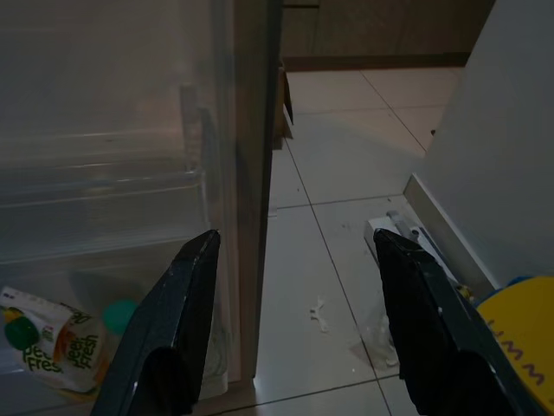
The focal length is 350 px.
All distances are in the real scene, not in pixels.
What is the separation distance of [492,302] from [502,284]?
0.855 ft

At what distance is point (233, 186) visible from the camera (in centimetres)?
27.3

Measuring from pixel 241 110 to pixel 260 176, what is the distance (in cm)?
6.4

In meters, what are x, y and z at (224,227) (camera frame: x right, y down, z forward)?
(-0.045, 0.019, 0.294)

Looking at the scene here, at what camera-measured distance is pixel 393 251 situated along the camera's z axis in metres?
0.104

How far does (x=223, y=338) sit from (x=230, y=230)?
0.181 m

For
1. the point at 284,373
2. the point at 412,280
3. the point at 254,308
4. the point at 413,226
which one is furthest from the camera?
the point at 413,226

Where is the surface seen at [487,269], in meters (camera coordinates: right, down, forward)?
(0.505, 0.156, 0.843)

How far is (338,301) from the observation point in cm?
87.3

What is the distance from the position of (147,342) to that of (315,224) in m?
0.975

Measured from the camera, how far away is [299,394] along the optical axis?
0.722m

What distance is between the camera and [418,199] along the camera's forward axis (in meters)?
1.053

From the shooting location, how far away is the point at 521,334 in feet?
1.824

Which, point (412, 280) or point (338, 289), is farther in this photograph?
point (338, 289)

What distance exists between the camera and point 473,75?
825 mm

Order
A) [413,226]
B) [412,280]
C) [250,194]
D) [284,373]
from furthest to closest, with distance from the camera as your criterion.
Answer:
[413,226] → [284,373] → [250,194] → [412,280]

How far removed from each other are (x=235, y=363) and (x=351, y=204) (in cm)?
66.4

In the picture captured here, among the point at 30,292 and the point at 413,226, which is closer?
the point at 30,292

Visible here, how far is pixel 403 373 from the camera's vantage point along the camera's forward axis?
3.61 inches

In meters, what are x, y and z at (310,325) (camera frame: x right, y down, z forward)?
(0.076, 0.283, 0.826)

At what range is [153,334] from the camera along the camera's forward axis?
6.7 cm

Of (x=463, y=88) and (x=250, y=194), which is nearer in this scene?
(x=250, y=194)

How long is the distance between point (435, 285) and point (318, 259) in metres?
0.888
